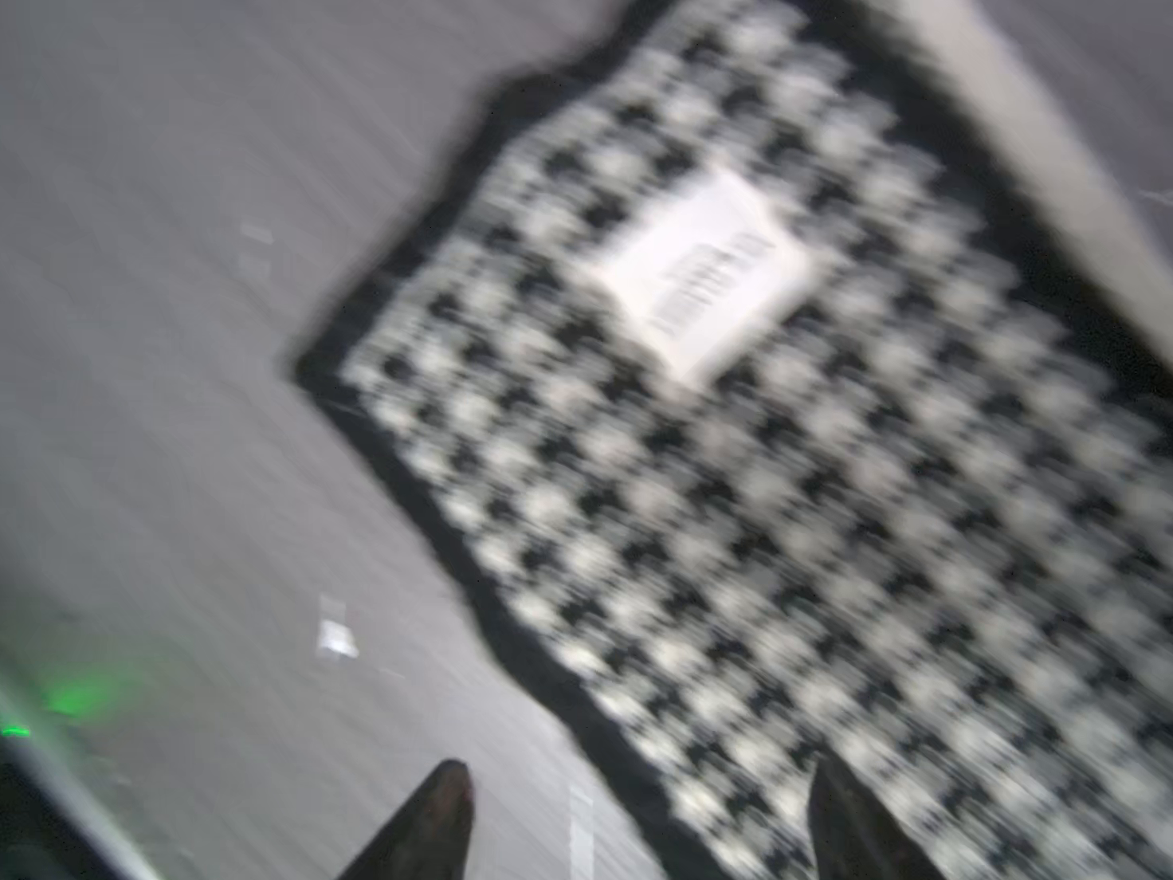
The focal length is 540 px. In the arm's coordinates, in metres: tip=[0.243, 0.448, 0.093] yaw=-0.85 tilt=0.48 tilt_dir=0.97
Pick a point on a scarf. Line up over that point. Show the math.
Scarf: at (825, 494)
Where the gripper would land: (695, 647)
Offset right in the image ≈ 0.040 m
Offset up in the image ≈ 0.046 m
Image right, in the arm's axes = (cos(yaw), sin(yaw)) = (cos(-0.85), sin(-0.85)) = (0.660, -0.751)
Image up, in the arm's axes = (-sin(yaw), cos(yaw)) = (0.751, 0.660)
Move = offset right · image right + offset up · image up = 0.040 · (0.660, -0.751) + 0.046 · (0.751, 0.660) = (0.061, 0.000) m
New position = tip + move = (0.243, 0.448) + (0.061, 0.000) = (0.304, 0.448) m
Distance to move = √(0.061² + 0.000²) = 0.061 m
Already lined up (within 0.02 m)? 0.061 ≥ 0.02, so no
